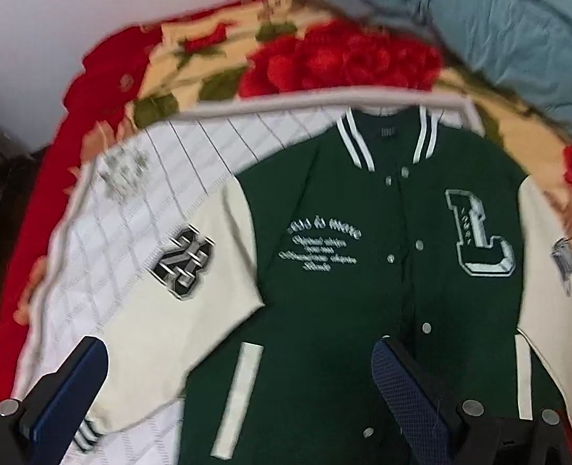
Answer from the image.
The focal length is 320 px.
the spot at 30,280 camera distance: 20 inches
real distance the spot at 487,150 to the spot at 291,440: 21 inches
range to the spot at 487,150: 18 inches
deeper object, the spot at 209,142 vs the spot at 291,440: The spot at 209,142
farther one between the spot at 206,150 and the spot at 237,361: The spot at 206,150
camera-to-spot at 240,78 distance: 27 inches
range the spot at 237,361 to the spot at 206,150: 16 inches
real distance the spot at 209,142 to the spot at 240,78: 8 inches
